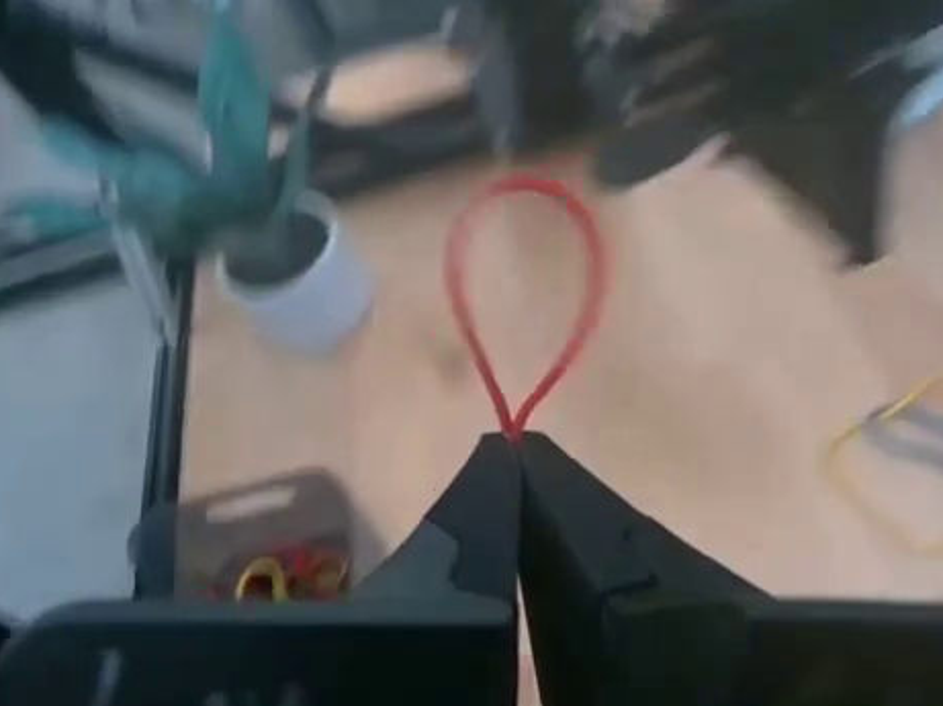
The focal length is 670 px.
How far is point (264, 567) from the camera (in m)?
0.423
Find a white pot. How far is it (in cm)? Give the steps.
Position in the image: (305, 310)
Opposite edges: (254, 324), (350, 245)
Span in the image = √((350 - 254)² + (324 - 245)²) = 124 px
Real span ≈ 9.0 cm
Depth = focal length × real span / span in the image = 670 × 9.0 / 124 = 48.6 cm
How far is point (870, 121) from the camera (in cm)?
26.3
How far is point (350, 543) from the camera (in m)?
0.419
